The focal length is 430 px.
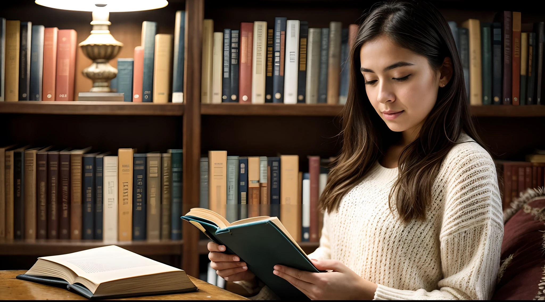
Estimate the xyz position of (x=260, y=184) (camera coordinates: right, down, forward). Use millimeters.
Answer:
(-41, 120, 1532)

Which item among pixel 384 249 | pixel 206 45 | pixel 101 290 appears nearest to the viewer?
pixel 101 290

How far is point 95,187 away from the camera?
1501 mm

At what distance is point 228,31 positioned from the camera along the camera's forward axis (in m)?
1.48

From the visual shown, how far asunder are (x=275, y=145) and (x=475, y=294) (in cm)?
102

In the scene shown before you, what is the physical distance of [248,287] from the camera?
1.08 meters

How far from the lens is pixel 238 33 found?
1.48m

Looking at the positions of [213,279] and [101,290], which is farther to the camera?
[213,279]

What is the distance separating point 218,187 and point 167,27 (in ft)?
2.13

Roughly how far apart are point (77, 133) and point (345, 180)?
1.09 meters

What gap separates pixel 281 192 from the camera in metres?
1.54

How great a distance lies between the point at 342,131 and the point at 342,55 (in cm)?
39

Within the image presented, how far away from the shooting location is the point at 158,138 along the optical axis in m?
1.70

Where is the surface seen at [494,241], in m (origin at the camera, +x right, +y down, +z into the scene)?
(0.44, 0.18, 0.85)

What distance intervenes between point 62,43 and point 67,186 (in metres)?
0.49

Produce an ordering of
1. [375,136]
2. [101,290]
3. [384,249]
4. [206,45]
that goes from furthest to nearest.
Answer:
[206,45] → [375,136] → [384,249] → [101,290]

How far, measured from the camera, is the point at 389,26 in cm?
97

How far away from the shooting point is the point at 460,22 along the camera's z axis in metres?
1.69

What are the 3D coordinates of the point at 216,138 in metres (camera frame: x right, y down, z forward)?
(-0.22, -0.05, 1.71)

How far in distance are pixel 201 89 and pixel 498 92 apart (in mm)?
1018

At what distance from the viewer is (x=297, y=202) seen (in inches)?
61.2
